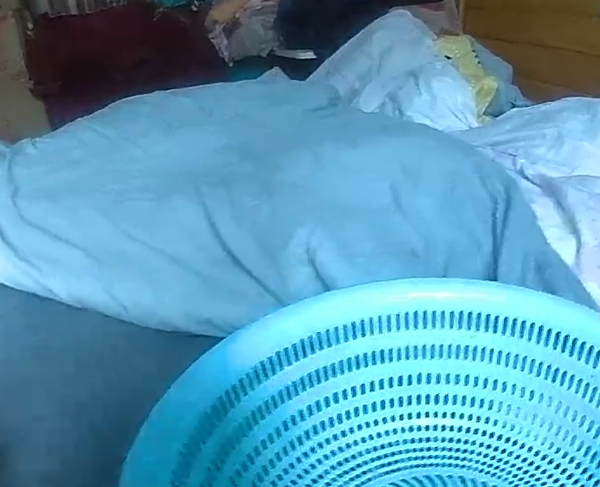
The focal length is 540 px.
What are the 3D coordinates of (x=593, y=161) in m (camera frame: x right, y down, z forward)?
(0.400, -0.131, 0.650)

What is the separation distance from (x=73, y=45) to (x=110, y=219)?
1136mm

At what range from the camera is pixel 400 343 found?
0.385 meters

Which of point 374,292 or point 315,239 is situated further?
point 315,239

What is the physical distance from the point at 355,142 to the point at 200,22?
1.266 meters

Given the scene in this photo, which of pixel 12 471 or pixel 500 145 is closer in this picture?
pixel 12 471

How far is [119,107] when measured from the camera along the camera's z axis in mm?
1262

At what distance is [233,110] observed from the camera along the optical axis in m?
1.206

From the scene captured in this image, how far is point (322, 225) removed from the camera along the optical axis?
508 mm

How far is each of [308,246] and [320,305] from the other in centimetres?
13.3

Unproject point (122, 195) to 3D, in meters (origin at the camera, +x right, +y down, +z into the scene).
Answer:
(-0.290, -0.087, 0.856)

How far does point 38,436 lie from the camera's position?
1.389 feet

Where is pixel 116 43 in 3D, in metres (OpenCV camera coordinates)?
(-0.560, -0.676, 1.592)

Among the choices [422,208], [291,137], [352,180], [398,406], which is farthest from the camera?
[291,137]

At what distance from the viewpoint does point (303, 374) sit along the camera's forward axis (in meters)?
0.359

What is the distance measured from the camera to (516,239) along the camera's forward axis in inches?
18.17

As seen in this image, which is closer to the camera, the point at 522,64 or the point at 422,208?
the point at 422,208

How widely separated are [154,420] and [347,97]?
110.9 cm

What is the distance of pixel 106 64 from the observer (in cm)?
157.0

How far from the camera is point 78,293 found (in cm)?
63.5

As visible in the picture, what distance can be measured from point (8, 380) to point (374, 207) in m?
0.448

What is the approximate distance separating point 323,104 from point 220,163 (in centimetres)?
36.1

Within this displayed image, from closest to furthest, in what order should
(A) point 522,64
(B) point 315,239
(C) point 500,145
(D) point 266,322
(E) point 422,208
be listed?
(D) point 266,322 → (B) point 315,239 → (E) point 422,208 → (C) point 500,145 → (A) point 522,64
